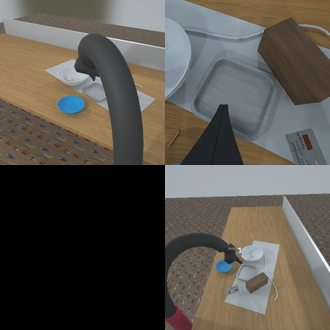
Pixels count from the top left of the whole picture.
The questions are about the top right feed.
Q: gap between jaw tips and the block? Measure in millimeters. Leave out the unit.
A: 141
